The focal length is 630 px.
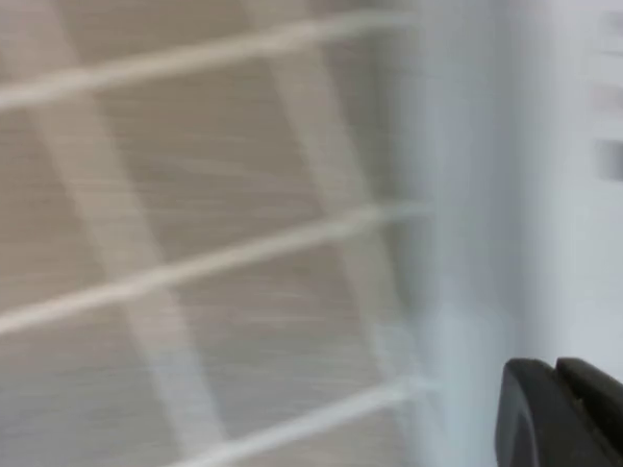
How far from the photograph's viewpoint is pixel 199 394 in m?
0.14

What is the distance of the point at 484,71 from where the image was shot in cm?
14.9

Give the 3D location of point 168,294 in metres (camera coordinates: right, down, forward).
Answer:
(-0.031, 0.013, 0.134)

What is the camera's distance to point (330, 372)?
14.3 cm

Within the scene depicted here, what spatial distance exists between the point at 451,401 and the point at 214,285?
0.208 ft

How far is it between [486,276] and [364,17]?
6.6 centimetres

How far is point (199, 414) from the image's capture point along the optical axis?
0.448ft

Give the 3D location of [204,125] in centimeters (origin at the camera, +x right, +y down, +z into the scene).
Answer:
(-2.3, -2.3, 13.5)

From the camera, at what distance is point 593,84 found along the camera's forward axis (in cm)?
15.1

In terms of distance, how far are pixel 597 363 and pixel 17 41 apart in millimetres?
148

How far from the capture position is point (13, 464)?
0.13m

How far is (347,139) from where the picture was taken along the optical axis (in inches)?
5.60

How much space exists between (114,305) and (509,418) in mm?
81

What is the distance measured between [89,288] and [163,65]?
49 mm

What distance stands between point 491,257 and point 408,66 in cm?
4.9

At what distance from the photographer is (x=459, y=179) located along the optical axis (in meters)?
0.15

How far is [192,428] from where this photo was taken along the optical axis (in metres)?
0.14

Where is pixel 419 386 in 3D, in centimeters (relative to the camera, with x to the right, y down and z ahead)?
(2.5, 3.6, 14.8)
